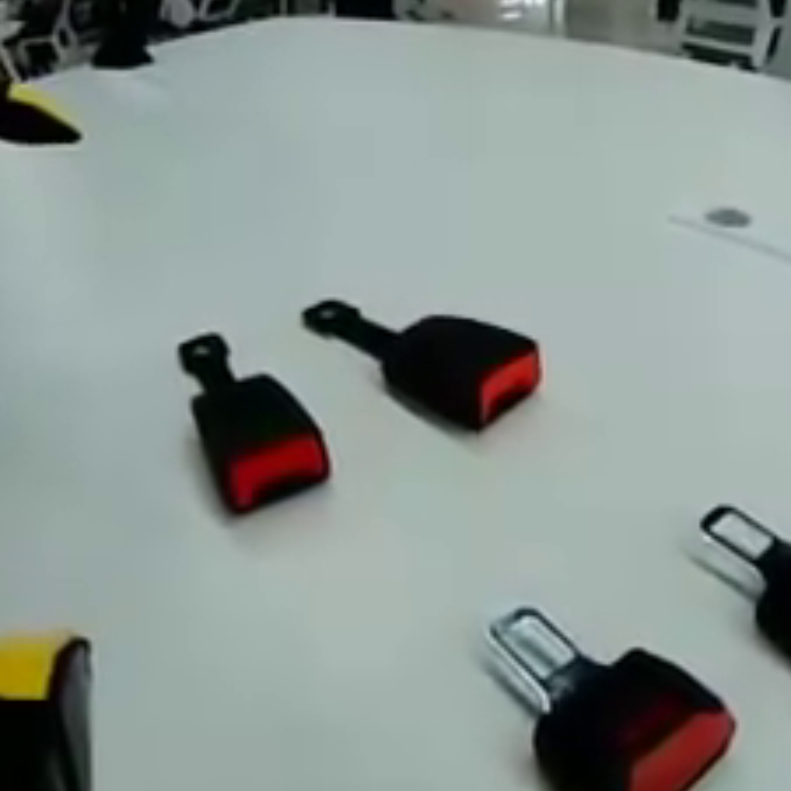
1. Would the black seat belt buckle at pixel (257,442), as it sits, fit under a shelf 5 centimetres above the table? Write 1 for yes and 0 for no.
1
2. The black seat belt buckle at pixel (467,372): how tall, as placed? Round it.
As it sits, the black seat belt buckle at pixel (467,372) is 3 centimetres tall.
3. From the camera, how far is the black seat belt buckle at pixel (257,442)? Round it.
In this image, the depth of the black seat belt buckle at pixel (257,442) is roughly 30 centimetres.
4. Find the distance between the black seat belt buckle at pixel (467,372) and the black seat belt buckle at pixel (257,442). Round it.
The distance separating the black seat belt buckle at pixel (467,372) and the black seat belt buckle at pixel (257,442) is roughly 10 centimetres.
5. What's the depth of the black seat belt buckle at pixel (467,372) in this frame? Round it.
The distance from the camera to the black seat belt buckle at pixel (467,372) is 33 centimetres.
